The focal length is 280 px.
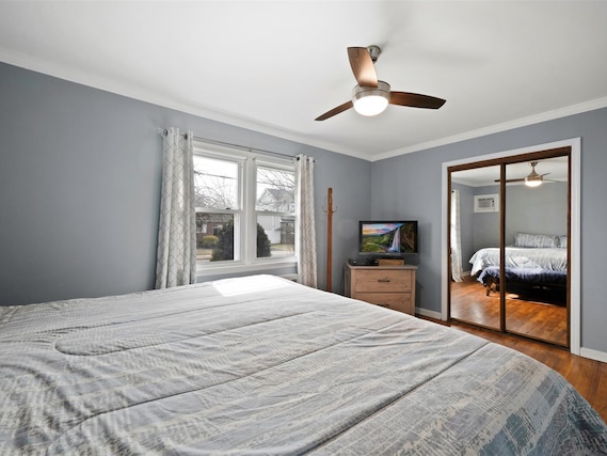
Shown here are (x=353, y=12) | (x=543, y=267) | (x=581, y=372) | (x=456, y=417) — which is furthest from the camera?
(x=543, y=267)

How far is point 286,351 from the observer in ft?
3.80

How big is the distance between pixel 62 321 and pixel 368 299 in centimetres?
303

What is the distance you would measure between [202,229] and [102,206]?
0.89m

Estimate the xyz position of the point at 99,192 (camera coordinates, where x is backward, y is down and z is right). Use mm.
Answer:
(-2382, -295, -1691)

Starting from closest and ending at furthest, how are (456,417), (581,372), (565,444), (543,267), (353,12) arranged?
(456,417) < (565,444) < (353,12) < (581,372) < (543,267)

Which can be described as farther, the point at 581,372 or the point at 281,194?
the point at 281,194

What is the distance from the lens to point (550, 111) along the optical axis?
2.72 m

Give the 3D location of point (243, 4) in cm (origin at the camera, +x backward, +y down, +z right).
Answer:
(-156, -124, -33)

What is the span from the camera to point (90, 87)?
234 centimetres

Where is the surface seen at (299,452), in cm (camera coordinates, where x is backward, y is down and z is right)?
(-62, 50, -1)

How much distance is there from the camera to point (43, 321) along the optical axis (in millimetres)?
1479

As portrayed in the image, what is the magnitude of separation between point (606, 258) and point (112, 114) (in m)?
4.63

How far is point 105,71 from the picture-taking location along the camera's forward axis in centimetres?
225

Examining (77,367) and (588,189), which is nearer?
(77,367)

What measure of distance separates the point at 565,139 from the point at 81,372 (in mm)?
4060

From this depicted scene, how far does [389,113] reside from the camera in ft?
9.47

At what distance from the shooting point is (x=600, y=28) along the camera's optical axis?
1600 millimetres

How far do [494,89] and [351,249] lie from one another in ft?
8.66

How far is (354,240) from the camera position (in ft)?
14.2

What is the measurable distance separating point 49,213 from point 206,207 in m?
1.22

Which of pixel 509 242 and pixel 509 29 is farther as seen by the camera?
pixel 509 242

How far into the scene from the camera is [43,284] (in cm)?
219
